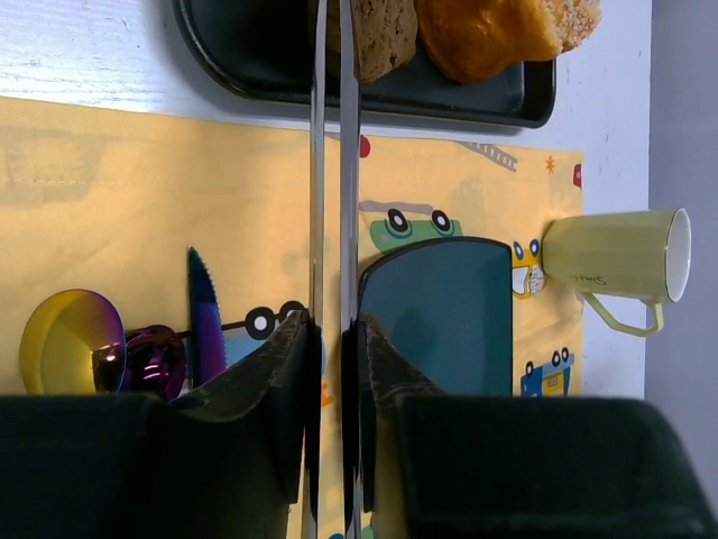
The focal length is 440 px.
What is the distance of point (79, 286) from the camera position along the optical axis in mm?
185

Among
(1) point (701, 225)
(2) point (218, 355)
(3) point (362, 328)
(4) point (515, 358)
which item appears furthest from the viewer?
(1) point (701, 225)

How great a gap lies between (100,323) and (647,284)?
0.404 m

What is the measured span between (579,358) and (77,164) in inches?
21.17

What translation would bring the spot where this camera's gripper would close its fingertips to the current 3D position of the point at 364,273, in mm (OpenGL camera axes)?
(13, 17, -113)

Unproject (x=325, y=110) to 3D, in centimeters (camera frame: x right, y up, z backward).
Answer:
(-1.5, 9.7, -26.1)

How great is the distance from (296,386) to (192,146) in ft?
0.548

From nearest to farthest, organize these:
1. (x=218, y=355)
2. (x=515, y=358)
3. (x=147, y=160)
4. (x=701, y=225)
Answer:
1. (x=147, y=160)
2. (x=218, y=355)
3. (x=515, y=358)
4. (x=701, y=225)

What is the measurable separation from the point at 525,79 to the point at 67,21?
36.4 centimetres

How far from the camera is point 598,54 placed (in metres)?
0.508

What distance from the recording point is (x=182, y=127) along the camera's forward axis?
0.209 m

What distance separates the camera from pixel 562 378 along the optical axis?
19.57 inches

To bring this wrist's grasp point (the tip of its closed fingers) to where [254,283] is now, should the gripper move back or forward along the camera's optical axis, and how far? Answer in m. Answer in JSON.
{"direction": "forward", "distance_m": 0.090}

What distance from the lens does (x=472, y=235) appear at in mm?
365

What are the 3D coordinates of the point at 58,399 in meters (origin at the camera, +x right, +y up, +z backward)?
(-0.023, -0.010, -0.035)

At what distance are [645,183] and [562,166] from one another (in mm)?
277

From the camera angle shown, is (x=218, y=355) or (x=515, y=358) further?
(x=515, y=358)

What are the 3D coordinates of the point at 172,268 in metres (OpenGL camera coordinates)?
(-0.085, 0.002, -0.210)

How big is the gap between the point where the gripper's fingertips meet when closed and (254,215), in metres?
0.110

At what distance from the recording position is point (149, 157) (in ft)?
0.657

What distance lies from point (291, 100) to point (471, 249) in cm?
17.6

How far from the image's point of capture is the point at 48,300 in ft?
0.582

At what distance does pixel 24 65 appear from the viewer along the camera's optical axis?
6.65 inches

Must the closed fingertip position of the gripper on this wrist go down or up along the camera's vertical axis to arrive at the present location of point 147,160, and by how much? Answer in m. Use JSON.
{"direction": "up", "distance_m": 0.069}

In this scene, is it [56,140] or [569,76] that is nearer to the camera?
[56,140]

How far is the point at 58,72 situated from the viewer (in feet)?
0.578

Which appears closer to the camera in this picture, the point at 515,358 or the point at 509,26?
the point at 509,26
